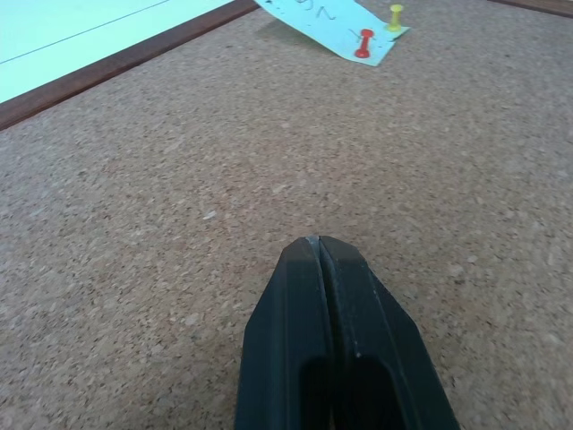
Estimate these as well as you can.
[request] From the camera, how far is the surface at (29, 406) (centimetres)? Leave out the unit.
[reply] 8.3
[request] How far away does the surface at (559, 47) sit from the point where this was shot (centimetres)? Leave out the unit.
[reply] 18.0
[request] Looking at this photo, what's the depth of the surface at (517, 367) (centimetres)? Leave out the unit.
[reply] 8.4
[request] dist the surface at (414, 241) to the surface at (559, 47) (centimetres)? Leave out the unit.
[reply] 15.7
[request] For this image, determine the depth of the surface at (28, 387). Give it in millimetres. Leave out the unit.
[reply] 86
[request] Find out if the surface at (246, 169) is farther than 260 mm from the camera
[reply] No.
